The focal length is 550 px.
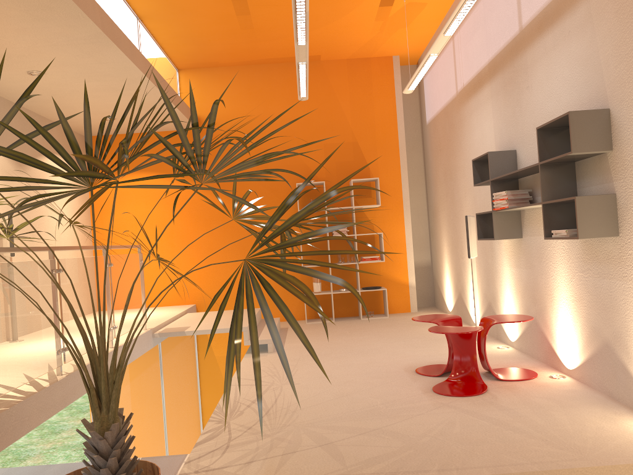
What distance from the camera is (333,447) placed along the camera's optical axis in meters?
3.07

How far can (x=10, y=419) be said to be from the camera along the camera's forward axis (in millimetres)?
3056

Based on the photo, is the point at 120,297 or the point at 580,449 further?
the point at 120,297

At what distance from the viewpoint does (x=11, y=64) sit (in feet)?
16.3

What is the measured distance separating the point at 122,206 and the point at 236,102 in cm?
229

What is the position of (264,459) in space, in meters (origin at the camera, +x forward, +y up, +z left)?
(2.97, -1.20, 0.28)

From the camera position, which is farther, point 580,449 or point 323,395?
point 323,395

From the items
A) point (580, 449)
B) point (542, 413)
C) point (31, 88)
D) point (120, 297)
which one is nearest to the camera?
point (31, 88)

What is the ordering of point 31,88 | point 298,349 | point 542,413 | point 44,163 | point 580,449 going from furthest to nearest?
point 298,349 > point 542,413 > point 580,449 > point 31,88 > point 44,163

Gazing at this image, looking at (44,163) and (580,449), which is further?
(580,449)

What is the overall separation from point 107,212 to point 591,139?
6763 mm

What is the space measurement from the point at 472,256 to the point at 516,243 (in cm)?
69

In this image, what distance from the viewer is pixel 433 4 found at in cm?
648

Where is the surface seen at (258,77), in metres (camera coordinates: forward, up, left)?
(8.19, 2.39, 0.86)

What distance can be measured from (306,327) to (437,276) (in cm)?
220

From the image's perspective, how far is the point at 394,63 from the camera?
8.22 m

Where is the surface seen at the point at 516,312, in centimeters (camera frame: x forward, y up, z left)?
(515, -71, -188)

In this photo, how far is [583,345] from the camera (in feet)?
12.8

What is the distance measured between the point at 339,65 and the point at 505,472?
6739mm

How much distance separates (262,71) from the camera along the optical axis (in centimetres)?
819

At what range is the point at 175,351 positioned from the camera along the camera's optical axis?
6943 millimetres

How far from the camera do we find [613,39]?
10.8 ft

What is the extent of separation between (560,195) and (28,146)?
575 cm
